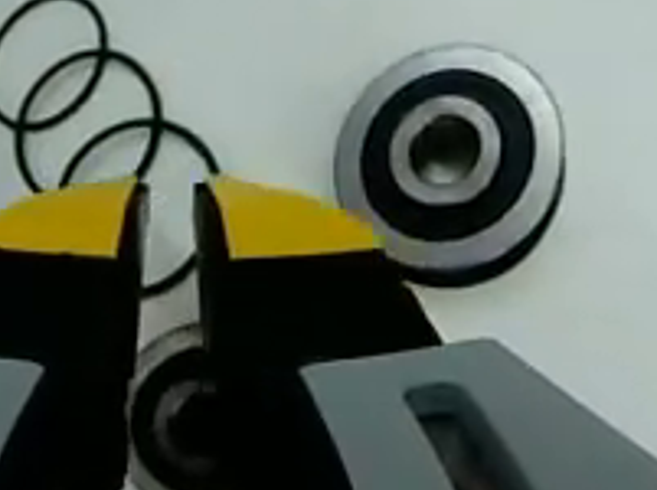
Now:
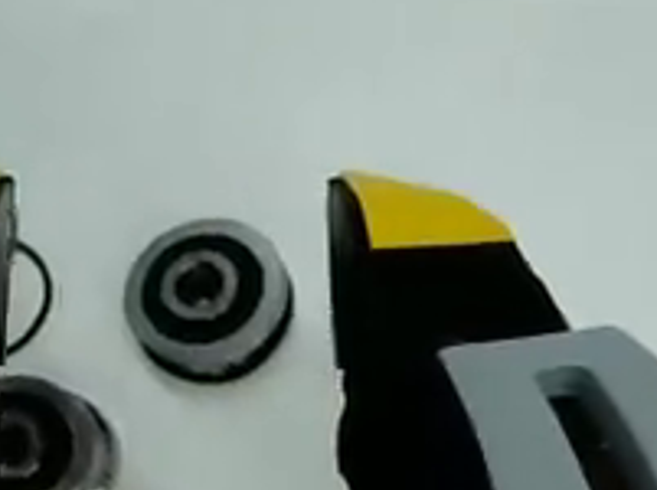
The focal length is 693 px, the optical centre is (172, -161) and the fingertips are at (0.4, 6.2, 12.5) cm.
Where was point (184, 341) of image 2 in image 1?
[425, 237]
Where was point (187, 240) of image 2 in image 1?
[420, 81]
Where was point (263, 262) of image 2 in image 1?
[531, 102]
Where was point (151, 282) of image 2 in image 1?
[374, 150]
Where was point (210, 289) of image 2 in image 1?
[461, 152]
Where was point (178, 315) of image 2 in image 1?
[415, 199]
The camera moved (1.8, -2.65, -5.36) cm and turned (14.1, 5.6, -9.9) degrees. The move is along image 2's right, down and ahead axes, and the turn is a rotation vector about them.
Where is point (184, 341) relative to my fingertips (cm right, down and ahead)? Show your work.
Match in image 1: (425, 237)
Lens distortion: too large to triangulate
Depth by eye ≈ 13.3 cm
Right of the camera ≈ 0.3 cm
Down from the camera ≈ 11.9 cm
From the fingertips = (right, down, depth) - fingertips = (0.3, 11.9, 13.3) - (0.4, 6.2, 12.5) = (-0.1, 5.7, 0.8) cm
Between the fingers? no
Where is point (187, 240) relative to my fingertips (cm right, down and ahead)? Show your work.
Match in image 1: (420, 81)
Lens distortion: too large to triangulate
Depth by eye ≈ 15.6 cm
Right of the camera ≈ 0.4 cm
Down from the camera ≈ 10.3 cm
From the fingertips = (right, down, depth) - fingertips = (0.4, 10.3, 15.6) - (0.4, 6.2, 12.5) = (0.0, 4.1, 3.1) cm
Between the fingers? no
